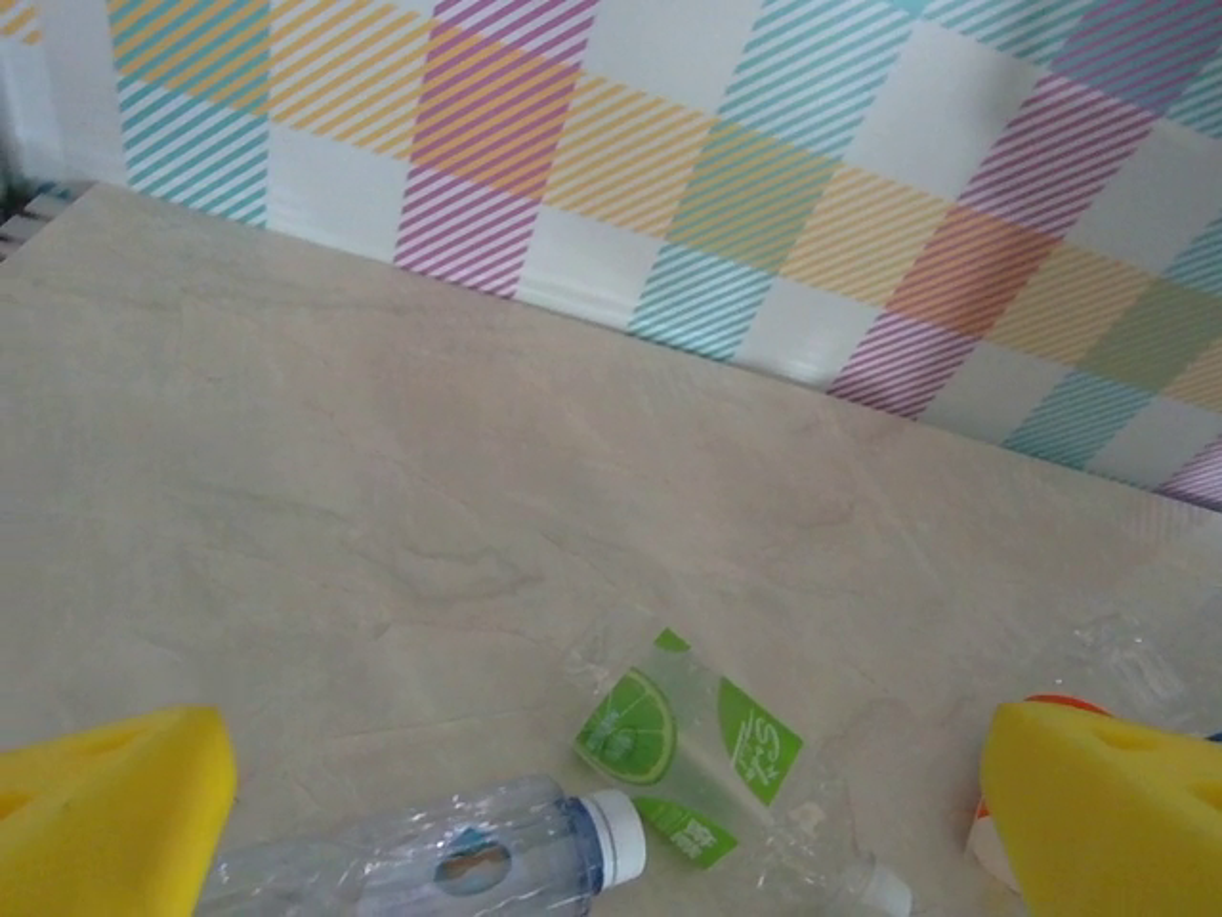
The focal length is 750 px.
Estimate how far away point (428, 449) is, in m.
0.42
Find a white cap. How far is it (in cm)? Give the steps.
Pixel: (613, 812)
Edge pixels: (599, 841), (643, 829)
Apparent size = sqrt((643 - 599)^2 + (841 - 829)^2) = 46 px
Physical size ≈ 1.7 cm
Depth = focal length * physical size / apparent size = 750 * 1.7 / 46 = 27.7 cm
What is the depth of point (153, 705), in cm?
28.6
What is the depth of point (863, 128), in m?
0.47
